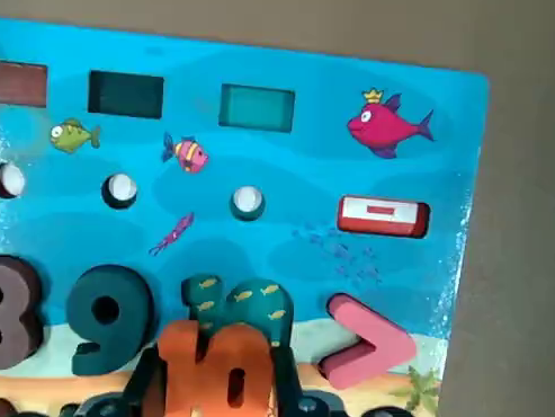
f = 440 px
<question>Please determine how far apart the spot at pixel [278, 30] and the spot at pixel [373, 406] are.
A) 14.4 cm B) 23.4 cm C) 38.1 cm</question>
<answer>A</answer>
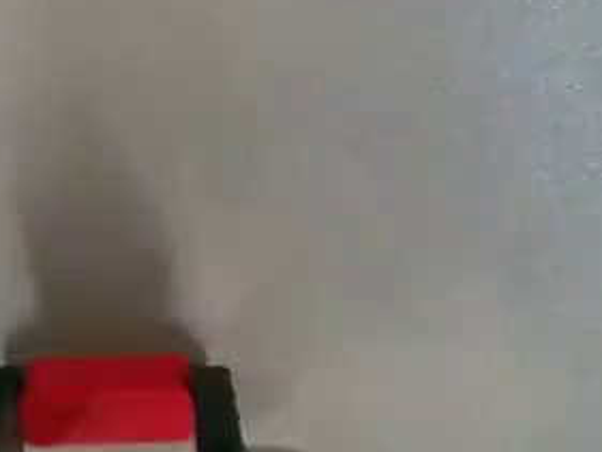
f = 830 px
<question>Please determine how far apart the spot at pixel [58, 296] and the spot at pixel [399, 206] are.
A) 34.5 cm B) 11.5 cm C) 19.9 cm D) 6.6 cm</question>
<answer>D</answer>
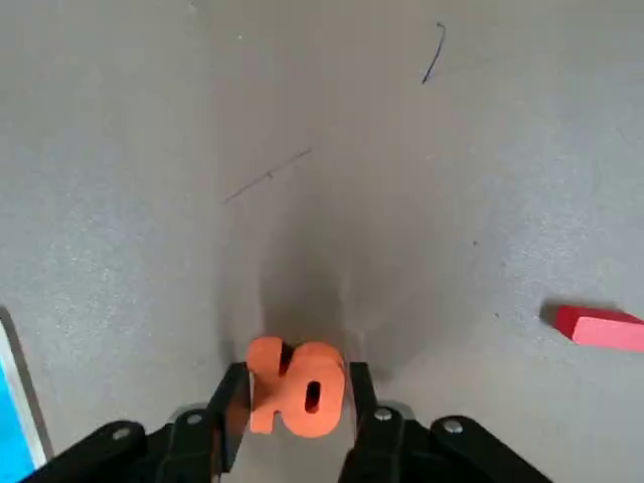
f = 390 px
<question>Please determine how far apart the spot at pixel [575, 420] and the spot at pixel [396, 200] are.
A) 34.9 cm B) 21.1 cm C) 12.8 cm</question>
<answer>C</answer>
